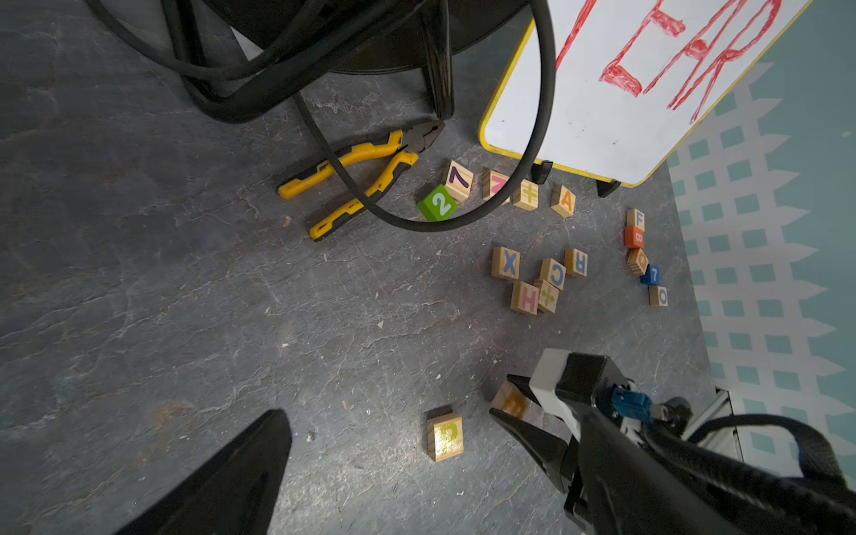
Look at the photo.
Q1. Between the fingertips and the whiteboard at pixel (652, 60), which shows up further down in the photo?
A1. The fingertips.

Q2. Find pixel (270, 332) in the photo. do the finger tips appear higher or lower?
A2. Lower.

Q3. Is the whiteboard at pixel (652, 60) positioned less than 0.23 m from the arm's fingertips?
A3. No.

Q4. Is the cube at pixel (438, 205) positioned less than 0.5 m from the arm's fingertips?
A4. Yes.

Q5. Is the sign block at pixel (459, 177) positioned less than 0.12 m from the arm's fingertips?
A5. No.

